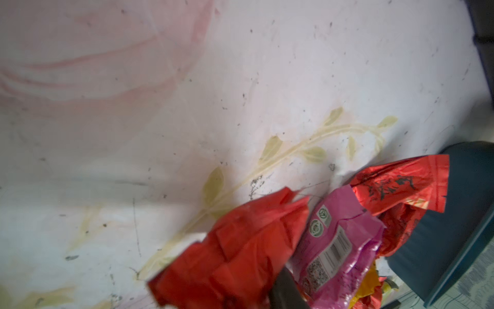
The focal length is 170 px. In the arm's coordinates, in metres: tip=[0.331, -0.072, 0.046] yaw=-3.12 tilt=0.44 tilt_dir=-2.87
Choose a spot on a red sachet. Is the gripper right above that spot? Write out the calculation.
Red sachet: pixel (223, 273)
Where the gripper would land: (225, 211)
Gap right in the image ≈ -0.018 m
Gap up in the image ≈ 0.016 m (as if seen from straight overhead; perspective puts the point's pixel below the landing spot)
Image right, in the arm's axes = (cos(yaw), sin(yaw)) = (cos(-3.12), sin(-3.12)) = (-1.000, -0.022)
Image up, in the arm's axes = (-sin(yaw), cos(yaw)) = (0.022, -1.000)
Move = gap right · image right + gap up · image up = -0.018 · (-1.000, -0.022) + 0.016 · (0.022, -1.000) = (0.018, -0.016) m
Goal = tip + move = (0.331, -0.072) + (0.018, -0.016) = (0.349, -0.088) m
Distance to move = √(0.018² + (-0.016)²) = 0.024 m
Lined up (within 0.02 m)? 0.024 ≥ 0.02, so no
